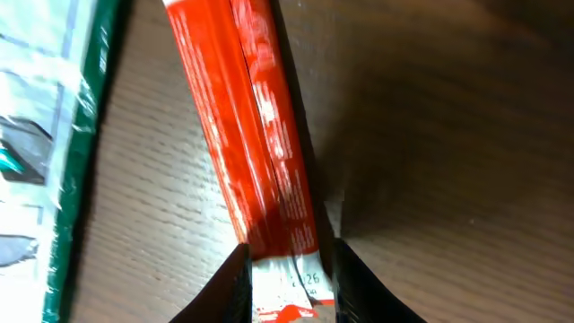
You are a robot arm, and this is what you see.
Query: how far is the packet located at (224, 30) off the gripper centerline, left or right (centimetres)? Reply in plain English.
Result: 1.6 cm left, roughly.
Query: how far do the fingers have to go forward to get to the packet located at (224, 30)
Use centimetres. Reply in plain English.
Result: 1.3 cm more.
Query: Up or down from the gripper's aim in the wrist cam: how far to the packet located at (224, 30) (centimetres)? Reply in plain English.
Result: Target offset 7.1 cm up.
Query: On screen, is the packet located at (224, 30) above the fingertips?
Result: Yes.
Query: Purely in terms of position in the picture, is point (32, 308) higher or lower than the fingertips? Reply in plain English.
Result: Point (32, 308) is lower in the picture.
